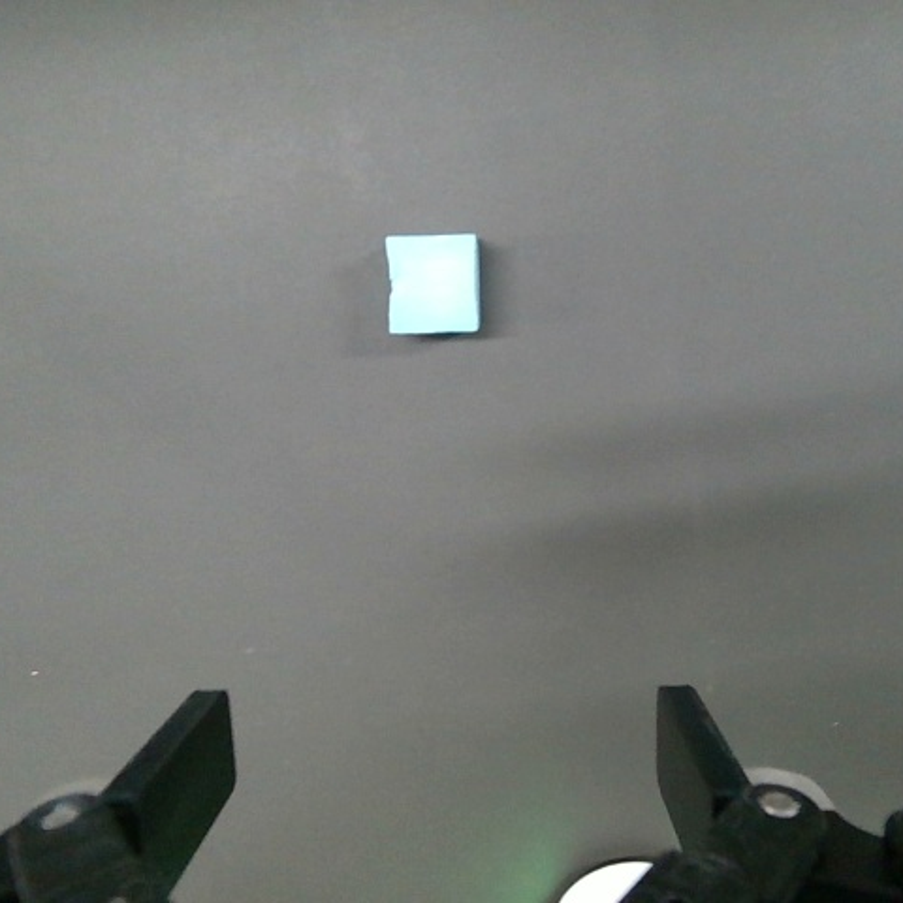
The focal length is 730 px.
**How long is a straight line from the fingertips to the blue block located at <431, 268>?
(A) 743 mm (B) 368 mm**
(B)

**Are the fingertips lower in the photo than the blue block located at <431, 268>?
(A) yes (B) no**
(A)

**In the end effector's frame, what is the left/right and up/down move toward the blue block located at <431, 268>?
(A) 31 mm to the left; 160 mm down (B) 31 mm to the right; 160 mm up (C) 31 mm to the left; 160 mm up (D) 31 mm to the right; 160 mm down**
(C)

